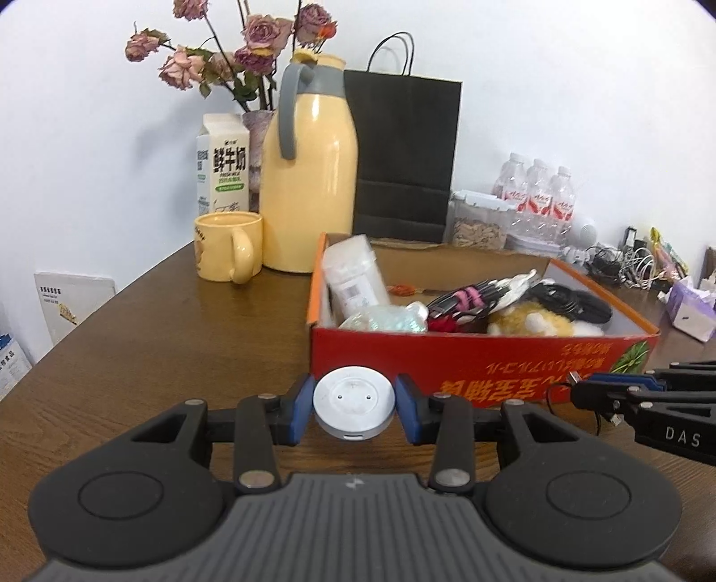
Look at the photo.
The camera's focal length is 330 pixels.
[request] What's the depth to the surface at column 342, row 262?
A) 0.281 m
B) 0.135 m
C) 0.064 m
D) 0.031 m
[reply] A
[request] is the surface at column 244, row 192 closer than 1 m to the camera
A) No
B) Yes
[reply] B
